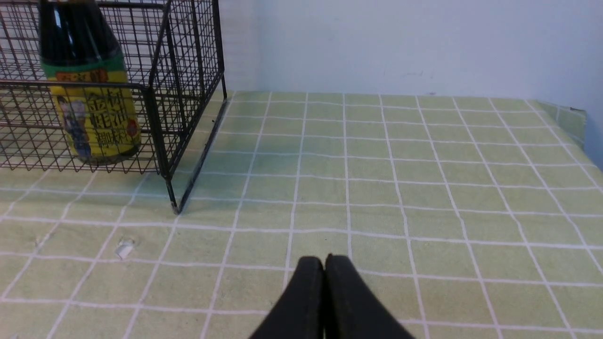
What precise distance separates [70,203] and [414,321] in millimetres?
304

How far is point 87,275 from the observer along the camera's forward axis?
31.3 centimetres

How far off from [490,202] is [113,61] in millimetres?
340

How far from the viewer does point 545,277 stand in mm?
322

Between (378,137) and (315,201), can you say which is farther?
(378,137)

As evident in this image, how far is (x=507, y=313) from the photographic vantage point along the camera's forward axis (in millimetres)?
295

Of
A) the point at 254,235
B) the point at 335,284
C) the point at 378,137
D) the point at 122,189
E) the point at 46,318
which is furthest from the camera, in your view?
the point at 378,137

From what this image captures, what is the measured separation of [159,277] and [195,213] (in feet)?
0.235

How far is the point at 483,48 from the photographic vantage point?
541mm

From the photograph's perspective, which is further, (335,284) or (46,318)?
(46,318)

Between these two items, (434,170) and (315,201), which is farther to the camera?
(434,170)

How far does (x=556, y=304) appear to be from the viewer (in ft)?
0.988

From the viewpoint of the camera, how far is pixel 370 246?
343mm

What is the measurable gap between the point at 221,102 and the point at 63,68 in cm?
24.9

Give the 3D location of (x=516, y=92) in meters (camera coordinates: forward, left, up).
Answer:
(0.576, -0.276, 0.114)

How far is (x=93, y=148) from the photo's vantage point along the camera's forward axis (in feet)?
1.164

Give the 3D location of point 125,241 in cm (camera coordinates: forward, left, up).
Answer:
(34.1, 14.7, -5.1)

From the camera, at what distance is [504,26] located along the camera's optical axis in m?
0.525

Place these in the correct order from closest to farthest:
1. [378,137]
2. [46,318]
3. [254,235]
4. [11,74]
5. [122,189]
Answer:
[46,318]
[254,235]
[122,189]
[378,137]
[11,74]

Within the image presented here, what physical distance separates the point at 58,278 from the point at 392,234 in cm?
25.6

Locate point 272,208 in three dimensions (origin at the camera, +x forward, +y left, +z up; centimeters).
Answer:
(37.9, 3.4, -2.8)

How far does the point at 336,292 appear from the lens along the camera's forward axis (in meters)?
0.093

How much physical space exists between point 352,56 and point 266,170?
0.714 ft
